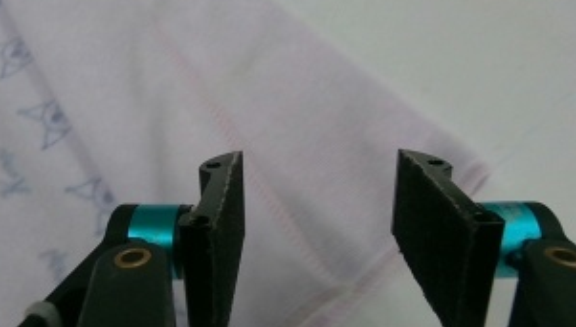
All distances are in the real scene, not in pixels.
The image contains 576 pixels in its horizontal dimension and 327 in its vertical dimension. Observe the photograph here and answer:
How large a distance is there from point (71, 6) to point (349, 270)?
20.0 centimetres

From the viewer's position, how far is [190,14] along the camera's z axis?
0.22 m

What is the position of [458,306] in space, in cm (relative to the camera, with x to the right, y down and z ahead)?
(3.1, 2.6, 7.7)

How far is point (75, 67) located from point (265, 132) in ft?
0.34

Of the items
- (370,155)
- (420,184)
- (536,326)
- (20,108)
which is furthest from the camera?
(20,108)

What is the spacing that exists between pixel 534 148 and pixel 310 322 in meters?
0.11

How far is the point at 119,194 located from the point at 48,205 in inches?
1.19

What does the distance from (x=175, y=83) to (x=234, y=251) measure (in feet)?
0.42

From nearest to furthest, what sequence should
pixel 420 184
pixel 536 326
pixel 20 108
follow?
pixel 536 326
pixel 420 184
pixel 20 108

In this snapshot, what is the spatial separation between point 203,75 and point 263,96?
1.25 inches

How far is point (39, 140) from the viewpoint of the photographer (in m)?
0.18

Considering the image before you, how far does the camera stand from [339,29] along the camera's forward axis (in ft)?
0.68

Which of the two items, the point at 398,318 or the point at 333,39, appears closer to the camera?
the point at 398,318

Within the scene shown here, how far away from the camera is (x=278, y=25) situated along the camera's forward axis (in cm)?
21.0

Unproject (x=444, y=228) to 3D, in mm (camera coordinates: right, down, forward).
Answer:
(30, 13, 81)

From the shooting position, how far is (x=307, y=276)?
0.15 meters

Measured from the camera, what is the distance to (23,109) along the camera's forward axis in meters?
0.19

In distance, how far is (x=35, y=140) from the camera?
0.605 feet

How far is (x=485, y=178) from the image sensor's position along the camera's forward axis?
0.534 ft

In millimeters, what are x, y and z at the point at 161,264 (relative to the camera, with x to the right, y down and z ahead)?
(-21, 17, 67)

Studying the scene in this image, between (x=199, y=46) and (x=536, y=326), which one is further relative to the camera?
(x=199, y=46)

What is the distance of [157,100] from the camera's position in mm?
191
